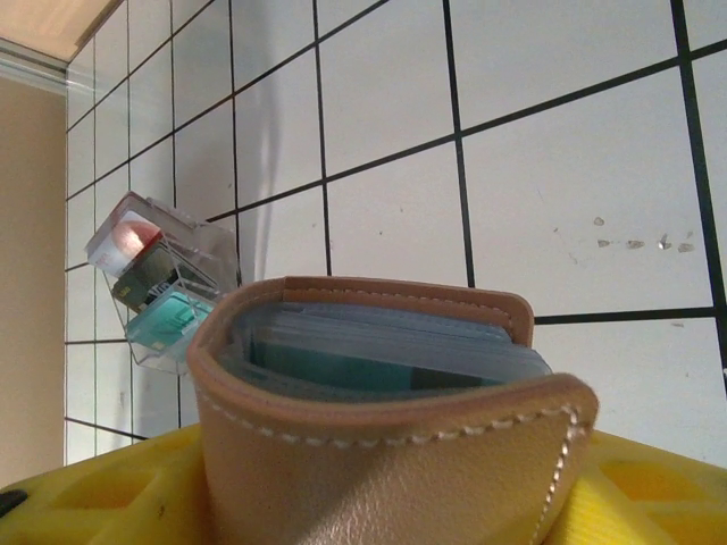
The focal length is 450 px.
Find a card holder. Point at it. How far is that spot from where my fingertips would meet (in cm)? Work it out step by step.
Where the fingertips would meet: at (373, 442), depth ≈ 9.3 cm
Card holder: at (473, 464), depth ≈ 5.4 cm
Ahead = object depth − fingertip depth = 5.4 − 9.3 = -3.9 cm
Right of the fingertips ≈ 1.1 cm
Down from the fingertips ≈ -1.2 cm
Distance = √(ahead² + right² + down²) = √((-3.9)² + 1.1² + (-1.2)²) = 4.2 cm
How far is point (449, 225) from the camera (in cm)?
24.0
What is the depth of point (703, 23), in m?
0.172
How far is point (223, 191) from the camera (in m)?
0.377
